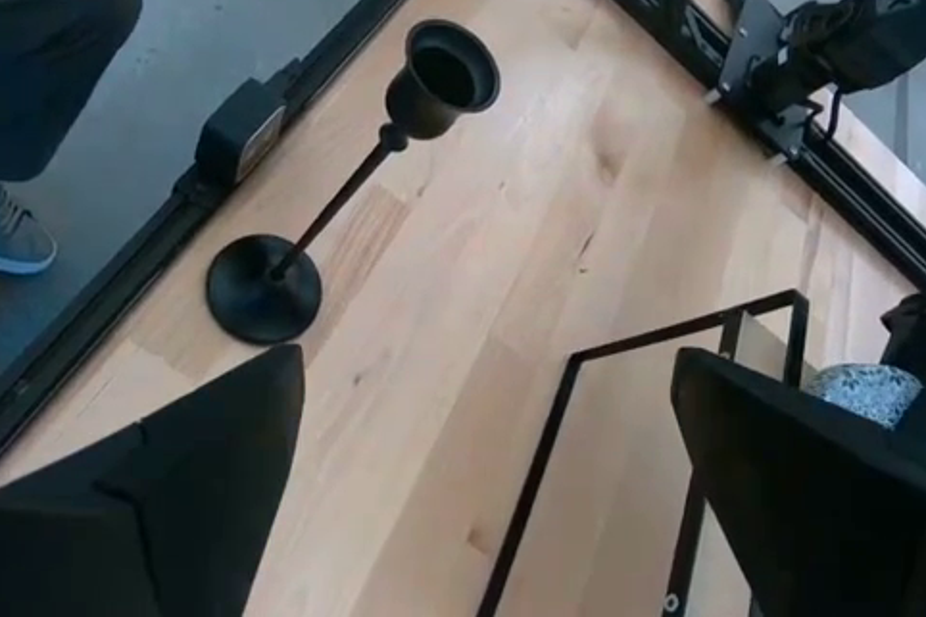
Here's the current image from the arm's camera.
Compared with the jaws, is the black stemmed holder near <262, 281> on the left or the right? I'm going with left.
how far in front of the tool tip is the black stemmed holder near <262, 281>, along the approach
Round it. Looks like 24 cm.
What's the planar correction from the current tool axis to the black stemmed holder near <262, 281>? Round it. It's 11 cm left and 8 cm down.
